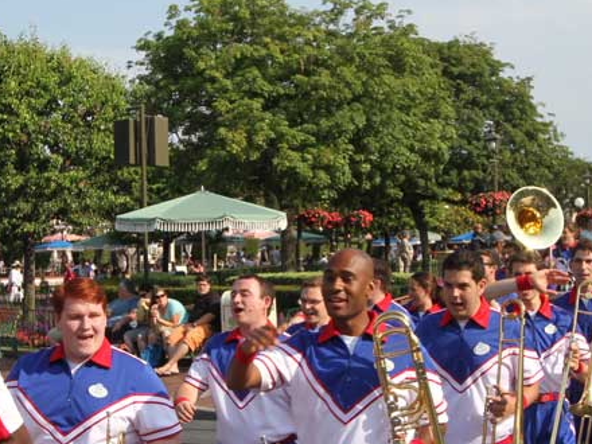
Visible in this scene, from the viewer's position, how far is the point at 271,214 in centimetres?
2046

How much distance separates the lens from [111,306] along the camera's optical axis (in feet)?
51.6

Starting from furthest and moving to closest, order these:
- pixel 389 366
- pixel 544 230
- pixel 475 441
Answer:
pixel 544 230 → pixel 475 441 → pixel 389 366

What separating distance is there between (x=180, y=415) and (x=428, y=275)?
12.8ft

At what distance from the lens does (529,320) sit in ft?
20.8

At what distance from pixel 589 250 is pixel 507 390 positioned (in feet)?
6.64

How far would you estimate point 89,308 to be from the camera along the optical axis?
4.64 meters

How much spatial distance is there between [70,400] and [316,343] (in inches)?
36.4

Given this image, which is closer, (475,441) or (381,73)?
(475,441)

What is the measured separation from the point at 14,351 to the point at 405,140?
14835 millimetres

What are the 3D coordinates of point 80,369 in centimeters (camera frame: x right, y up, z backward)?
(-80, -55, -467)

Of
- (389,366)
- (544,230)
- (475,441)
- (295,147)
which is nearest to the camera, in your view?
(389,366)

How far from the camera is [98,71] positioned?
2918cm

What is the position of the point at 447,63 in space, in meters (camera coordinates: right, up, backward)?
(6.29, 6.56, -53.24)

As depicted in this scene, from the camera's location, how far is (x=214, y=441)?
1284cm

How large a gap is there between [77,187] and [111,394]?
2259 cm

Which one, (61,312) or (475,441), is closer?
(61,312)

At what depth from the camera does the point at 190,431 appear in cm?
1347

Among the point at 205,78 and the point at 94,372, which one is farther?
the point at 205,78

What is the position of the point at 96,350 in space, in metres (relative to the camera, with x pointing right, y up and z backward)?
(-0.74, -0.48, -4.67)

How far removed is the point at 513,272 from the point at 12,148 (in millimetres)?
20366

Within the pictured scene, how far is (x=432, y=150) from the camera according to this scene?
37021mm

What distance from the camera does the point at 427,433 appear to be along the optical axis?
4538 mm
